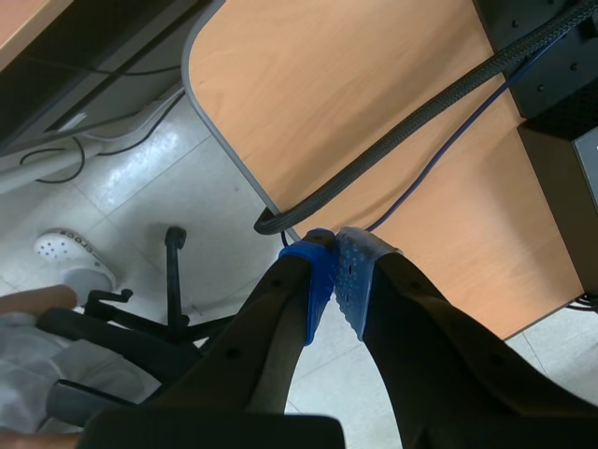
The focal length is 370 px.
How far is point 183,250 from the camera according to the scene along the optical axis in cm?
124.4

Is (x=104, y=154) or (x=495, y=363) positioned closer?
(x=495, y=363)

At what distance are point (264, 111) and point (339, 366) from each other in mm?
1233

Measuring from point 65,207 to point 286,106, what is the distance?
3.696ft

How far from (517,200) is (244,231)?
939 millimetres

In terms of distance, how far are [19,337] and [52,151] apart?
0.51 m

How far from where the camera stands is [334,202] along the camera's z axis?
37.1 centimetres

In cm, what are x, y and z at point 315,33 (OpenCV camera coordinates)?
(1.1, -16.9, 31.1)

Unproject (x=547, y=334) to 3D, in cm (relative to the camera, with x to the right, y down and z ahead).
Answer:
(88.5, 37.1, 131.5)

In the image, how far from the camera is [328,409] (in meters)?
1.48

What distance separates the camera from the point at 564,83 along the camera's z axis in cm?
32.0

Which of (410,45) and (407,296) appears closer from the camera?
(407,296)

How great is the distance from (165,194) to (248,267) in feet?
1.18

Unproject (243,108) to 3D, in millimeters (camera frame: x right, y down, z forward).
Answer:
(-53, -113, 334)

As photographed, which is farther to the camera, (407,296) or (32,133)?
(32,133)

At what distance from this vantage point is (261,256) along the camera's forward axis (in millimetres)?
1251

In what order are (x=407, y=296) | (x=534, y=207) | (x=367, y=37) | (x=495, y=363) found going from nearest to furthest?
(x=495, y=363)
(x=407, y=296)
(x=367, y=37)
(x=534, y=207)

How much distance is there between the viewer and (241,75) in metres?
0.32

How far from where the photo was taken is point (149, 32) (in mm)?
508

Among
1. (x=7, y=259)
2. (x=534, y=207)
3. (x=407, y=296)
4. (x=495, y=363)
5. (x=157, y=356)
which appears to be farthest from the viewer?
(x=7, y=259)

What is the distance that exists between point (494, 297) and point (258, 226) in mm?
280

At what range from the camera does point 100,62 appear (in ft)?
1.63

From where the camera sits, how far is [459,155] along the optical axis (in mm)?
353
